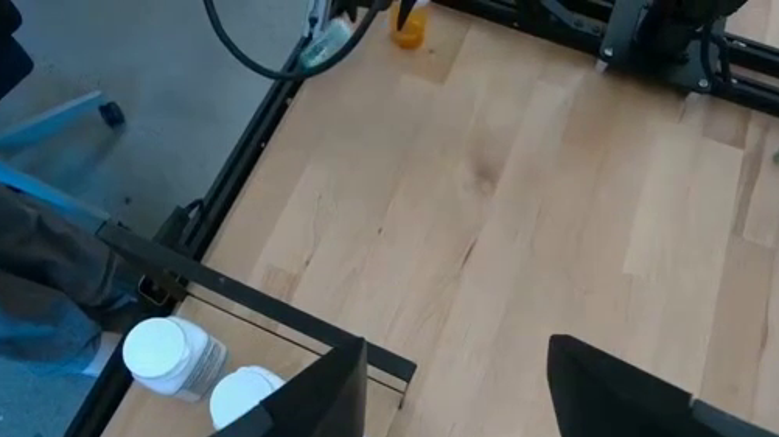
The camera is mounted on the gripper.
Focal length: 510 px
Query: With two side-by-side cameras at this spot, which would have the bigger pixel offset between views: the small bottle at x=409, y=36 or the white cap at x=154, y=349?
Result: The white cap
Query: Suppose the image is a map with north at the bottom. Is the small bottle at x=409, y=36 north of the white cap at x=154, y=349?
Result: No
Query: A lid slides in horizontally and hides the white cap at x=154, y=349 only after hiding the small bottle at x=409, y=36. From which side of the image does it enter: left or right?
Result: Right
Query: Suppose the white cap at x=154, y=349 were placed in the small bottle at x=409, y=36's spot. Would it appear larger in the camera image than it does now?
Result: No
